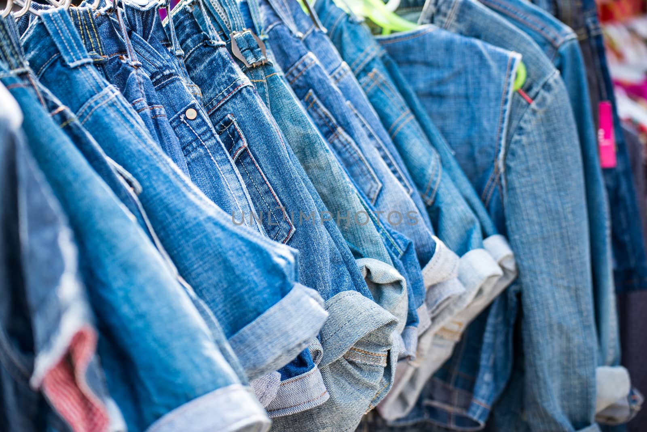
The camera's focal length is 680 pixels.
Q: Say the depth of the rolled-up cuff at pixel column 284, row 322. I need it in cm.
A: 83.6 centimeters
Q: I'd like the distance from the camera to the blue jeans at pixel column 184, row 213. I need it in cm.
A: 84.1 centimeters
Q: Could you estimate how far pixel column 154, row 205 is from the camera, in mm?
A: 849 millimeters
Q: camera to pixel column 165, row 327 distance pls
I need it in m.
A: 0.735 meters
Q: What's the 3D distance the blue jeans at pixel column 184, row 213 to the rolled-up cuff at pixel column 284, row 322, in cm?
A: 18.5 centimeters
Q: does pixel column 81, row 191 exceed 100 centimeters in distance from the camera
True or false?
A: false
